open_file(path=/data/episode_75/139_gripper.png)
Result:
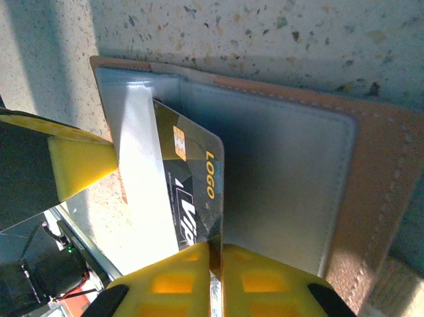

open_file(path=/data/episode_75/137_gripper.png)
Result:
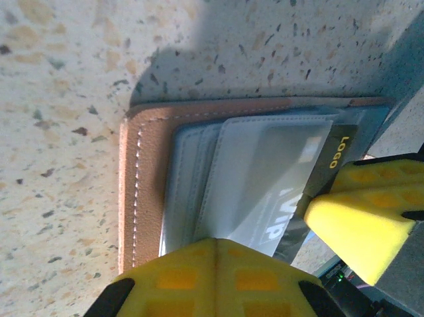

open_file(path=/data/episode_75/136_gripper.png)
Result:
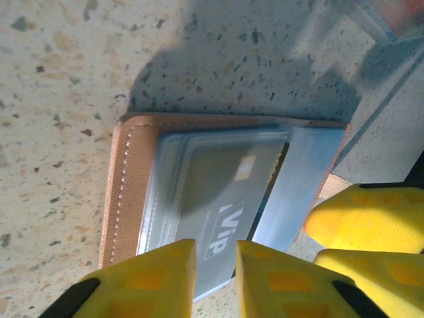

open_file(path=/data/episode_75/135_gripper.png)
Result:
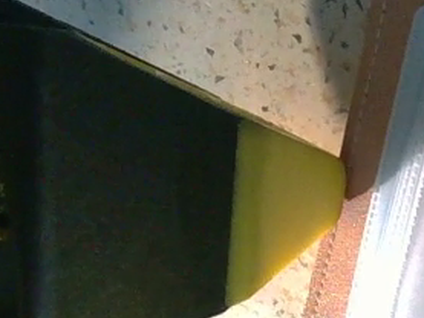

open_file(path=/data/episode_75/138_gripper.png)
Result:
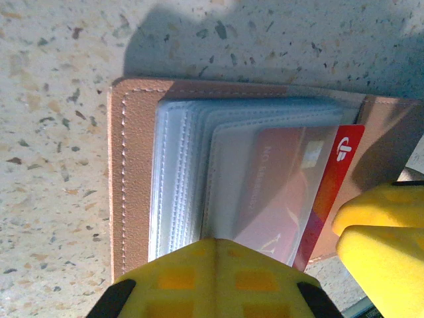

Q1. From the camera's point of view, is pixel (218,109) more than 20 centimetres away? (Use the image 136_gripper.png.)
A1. No.

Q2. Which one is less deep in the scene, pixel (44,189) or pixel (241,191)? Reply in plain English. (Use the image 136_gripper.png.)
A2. Looking at pixel (44,189) and pixel (241,191), what sits nearer the lens is pixel (44,189).

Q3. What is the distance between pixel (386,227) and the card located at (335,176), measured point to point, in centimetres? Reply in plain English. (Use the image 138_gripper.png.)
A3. In the real scene, pixel (386,227) and the card located at (335,176) are separated by 2.7 centimetres, point to point.

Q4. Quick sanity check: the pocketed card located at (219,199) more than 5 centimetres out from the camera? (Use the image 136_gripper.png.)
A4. Yes.

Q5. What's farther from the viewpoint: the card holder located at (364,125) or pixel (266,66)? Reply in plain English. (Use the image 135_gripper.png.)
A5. Given the card holder located at (364,125) and pixel (266,66), the farther one from the lens is pixel (266,66).

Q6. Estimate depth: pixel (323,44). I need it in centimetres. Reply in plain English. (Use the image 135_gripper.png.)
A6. Pixel (323,44) is at a depth of 13.8 centimetres.

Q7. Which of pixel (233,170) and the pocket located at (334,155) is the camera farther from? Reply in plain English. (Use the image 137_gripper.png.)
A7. Comparing how far pixel (233,170) and the pocket located at (334,155) are from the camera, the farther is the pocket located at (334,155).

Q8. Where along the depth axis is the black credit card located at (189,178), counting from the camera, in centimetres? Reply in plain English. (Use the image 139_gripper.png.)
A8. Measured from the camera, the black credit card located at (189,178) is 9.3 centimetres away.

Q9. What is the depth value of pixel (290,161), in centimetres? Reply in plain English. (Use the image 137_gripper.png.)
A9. Relative to the camera, pixel (290,161) sits at a depth of 9.8 centimetres.

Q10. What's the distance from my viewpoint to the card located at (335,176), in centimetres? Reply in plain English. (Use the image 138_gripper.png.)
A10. The z-distance from the camera to the card located at (335,176) is 11.0 centimetres.

